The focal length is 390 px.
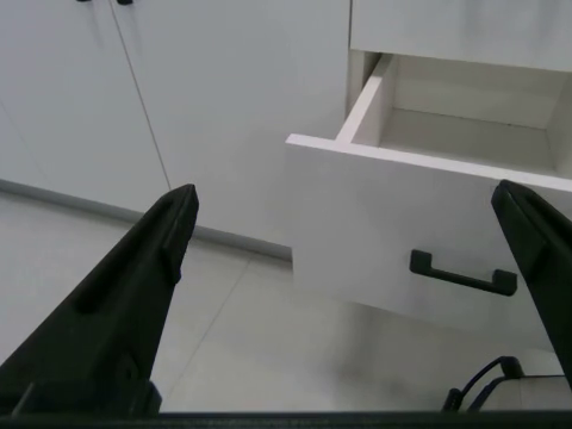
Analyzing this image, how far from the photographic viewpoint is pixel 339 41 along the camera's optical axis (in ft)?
1.763

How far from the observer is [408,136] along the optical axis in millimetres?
680

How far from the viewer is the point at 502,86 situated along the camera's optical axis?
0.654 m

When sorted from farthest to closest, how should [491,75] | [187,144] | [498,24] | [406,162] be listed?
[187,144], [491,75], [498,24], [406,162]

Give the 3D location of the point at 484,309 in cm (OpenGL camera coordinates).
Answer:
(22.0, -10.5, -40.9)

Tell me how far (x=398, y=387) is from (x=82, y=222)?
2.838ft

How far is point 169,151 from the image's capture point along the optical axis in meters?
0.783

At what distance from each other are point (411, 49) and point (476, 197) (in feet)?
0.893

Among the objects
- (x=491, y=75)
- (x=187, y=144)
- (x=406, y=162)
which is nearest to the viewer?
(x=406, y=162)

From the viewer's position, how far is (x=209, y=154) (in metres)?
0.749

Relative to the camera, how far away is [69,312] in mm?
82

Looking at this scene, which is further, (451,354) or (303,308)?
(303,308)

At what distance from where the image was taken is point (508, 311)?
15.65 inches

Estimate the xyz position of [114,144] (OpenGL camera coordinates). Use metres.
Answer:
(-0.345, 0.141, -0.825)

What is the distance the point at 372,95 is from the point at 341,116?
3.52 inches

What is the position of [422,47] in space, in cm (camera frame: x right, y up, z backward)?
(18.1, 22.1, -50.1)

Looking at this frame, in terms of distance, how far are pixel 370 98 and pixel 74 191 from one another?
775 mm

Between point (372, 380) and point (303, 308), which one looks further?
point (303, 308)

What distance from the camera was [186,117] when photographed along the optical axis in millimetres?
716

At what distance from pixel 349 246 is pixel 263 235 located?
42.1cm

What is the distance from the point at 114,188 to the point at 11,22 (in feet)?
1.144

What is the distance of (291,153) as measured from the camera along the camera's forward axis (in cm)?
37.6

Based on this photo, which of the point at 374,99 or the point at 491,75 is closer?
the point at 374,99
